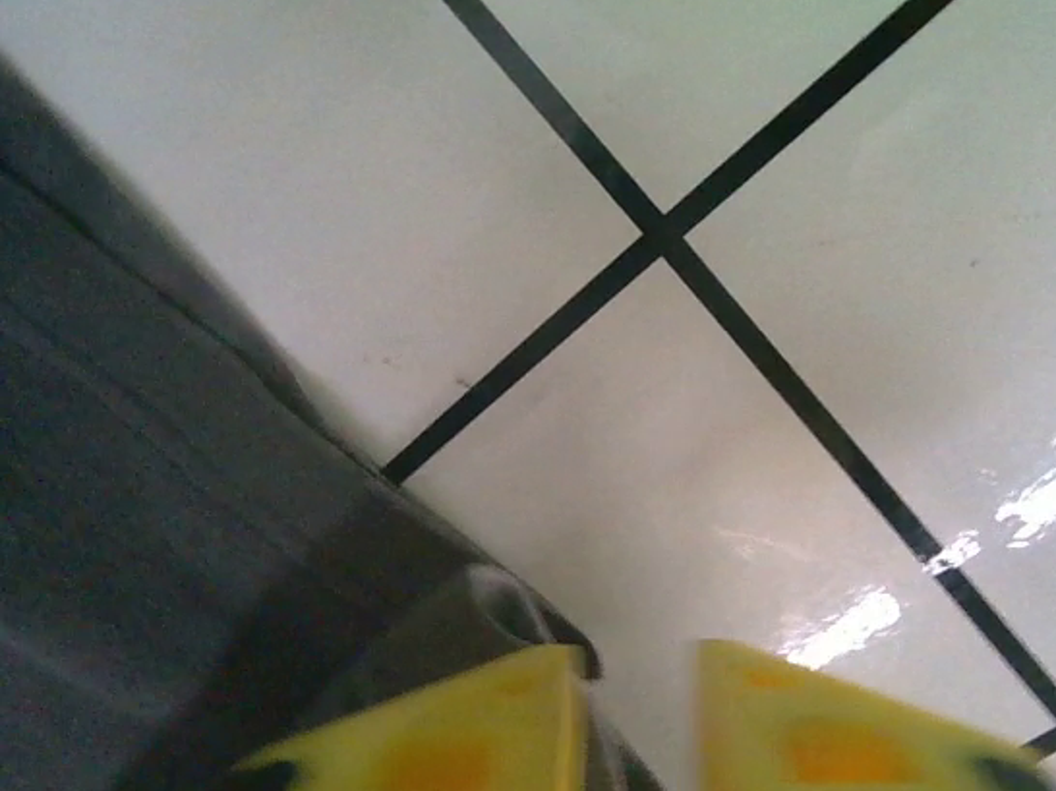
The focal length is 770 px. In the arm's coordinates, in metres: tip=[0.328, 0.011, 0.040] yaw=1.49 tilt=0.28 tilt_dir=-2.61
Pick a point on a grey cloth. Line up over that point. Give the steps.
Grey cloth: at (204, 557)
Where the gripper would land: (663, 572)
Offset right in the image ~ -0.068 m
Offset up in the image ~ 0.008 m
Image right, in the arm's axes = (cos(yaw), sin(yaw)) = (cos(1.49), sin(1.49)) = (0.081, 0.997)
Image up, in the arm's axes = (-sin(yaw), cos(yaw)) = (-0.997, 0.081)
Move = offset right * image right + offset up * image up = -0.068 * (0.081, 0.997) + 0.008 * (-0.997, 0.081) = (-0.013, -0.067) m
Target = tip + move = (0.328, 0.011) + (-0.013, -0.067) = (0.315, -0.056) m
Distance to move = sqrt((-0.013)**2 + (-0.067)**2) = 0.068 m
Already lined up (within 0.02 m)? 0.068 >= 0.02, so no
